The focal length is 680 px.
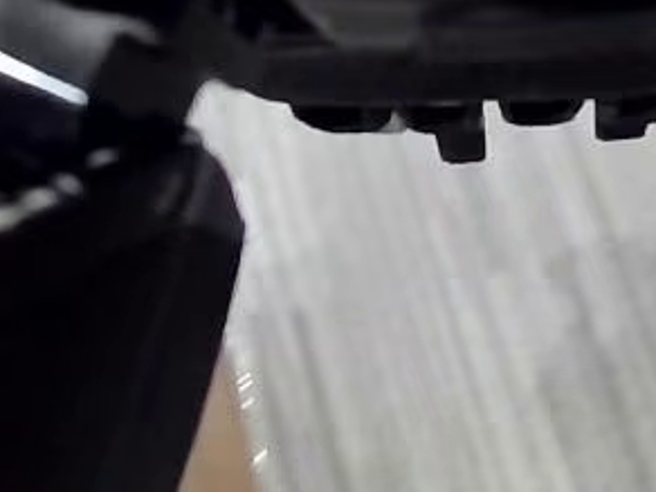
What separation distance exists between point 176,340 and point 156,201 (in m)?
0.013

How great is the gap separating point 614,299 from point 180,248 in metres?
0.704

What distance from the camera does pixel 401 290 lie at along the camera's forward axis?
874 millimetres

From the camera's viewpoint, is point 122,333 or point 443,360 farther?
point 443,360

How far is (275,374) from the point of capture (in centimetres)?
102.6

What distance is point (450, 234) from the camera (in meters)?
0.824

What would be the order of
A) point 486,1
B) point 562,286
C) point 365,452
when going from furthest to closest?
point 365,452 → point 562,286 → point 486,1

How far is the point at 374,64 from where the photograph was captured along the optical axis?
0.064 meters

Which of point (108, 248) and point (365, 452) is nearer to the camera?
point (108, 248)

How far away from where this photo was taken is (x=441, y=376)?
833mm

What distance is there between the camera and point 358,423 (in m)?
0.926

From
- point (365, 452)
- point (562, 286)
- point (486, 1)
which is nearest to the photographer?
point (486, 1)

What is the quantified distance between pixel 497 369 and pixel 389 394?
0.166 m

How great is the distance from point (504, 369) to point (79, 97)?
2.538 ft

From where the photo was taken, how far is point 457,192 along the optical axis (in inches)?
32.22

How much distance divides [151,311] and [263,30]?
2.5 cm

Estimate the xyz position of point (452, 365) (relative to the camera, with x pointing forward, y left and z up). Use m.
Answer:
(0.822, -0.154, -0.150)

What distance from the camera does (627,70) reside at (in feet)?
0.203

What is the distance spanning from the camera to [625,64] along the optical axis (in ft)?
0.198

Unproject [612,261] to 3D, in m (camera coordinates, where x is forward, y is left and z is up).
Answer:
(0.685, -0.300, -0.018)

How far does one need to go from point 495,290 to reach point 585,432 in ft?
0.612

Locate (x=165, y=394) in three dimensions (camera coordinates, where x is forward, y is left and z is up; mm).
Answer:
(63, 14, -13)
